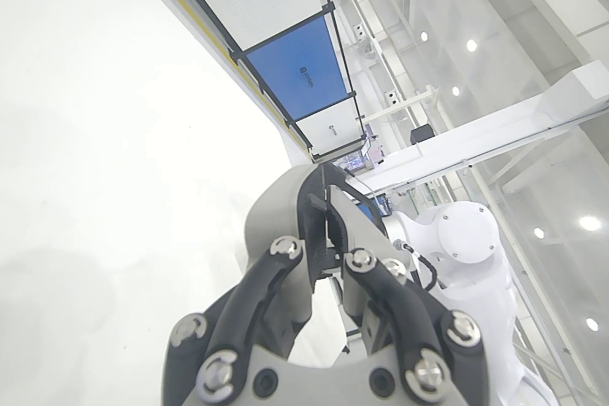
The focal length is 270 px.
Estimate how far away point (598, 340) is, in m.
3.44
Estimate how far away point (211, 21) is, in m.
1.78
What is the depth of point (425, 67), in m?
4.89
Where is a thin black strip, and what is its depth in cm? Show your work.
Pixel: (327, 9)
Opposite edges: (247, 54), (333, 4)
Apparent span = √((333 − 247)² + (54 − 4)²) = 99 px
Physical span ≈ 70.4 cm
Distance from the camera = focal length × physical span / apparent span = 270 × 70.4 / 99 = 192.0 cm
